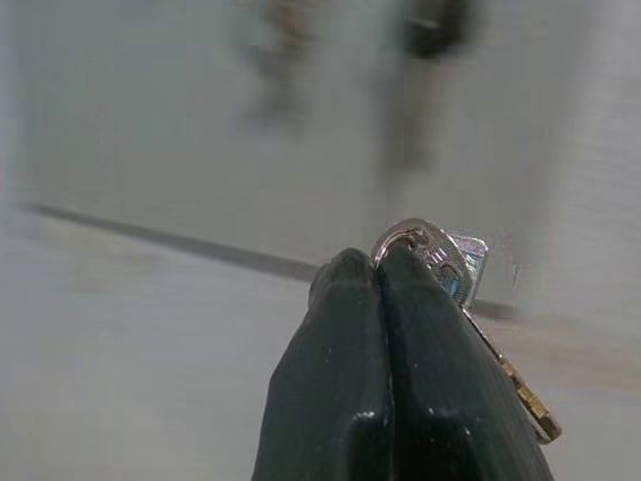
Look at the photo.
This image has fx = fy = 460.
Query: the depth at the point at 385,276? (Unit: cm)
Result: 8.5 cm
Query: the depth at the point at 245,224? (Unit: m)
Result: 0.227 m
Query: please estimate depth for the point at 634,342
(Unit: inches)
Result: 7.8 in
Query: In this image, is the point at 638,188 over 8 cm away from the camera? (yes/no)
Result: Yes
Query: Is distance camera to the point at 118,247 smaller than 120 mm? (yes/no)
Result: No
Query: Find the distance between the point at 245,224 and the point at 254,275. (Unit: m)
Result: 0.028 m
